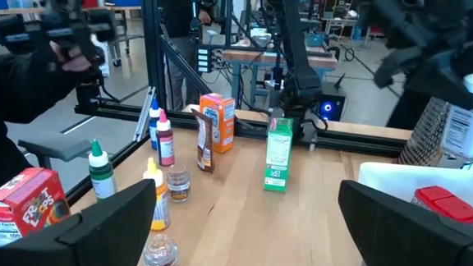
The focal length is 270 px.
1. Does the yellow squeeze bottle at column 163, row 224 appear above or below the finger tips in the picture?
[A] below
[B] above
[A]
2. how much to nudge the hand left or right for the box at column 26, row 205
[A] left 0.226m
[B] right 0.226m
[A]
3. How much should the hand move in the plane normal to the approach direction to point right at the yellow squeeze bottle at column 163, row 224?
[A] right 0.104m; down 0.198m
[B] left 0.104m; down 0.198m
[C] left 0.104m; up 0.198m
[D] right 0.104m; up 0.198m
[B]
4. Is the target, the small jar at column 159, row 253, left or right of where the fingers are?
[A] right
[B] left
[B]
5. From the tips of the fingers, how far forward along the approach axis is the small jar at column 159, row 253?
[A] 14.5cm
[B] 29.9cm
[A]
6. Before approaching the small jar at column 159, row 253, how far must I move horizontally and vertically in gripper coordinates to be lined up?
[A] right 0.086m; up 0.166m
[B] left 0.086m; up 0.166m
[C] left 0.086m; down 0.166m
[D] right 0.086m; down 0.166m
[C]
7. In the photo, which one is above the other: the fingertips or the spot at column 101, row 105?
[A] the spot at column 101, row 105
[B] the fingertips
[A]
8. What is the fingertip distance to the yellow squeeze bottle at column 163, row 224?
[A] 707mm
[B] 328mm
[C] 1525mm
[B]
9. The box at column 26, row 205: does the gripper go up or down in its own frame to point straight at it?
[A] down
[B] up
[A]
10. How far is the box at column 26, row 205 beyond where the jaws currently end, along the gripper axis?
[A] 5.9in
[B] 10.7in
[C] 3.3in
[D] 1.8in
[A]
